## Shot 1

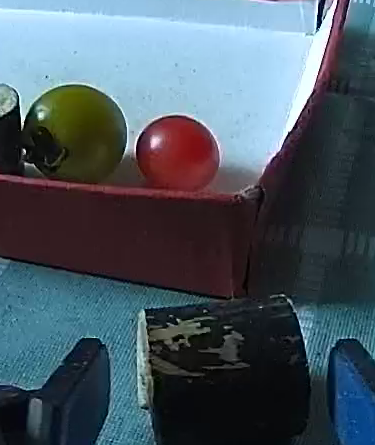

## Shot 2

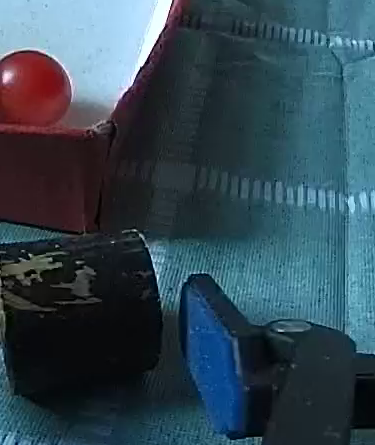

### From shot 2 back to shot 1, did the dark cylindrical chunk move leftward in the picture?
No.

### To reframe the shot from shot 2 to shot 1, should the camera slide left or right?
Left.

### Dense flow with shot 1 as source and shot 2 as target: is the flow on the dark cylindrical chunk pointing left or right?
Left.

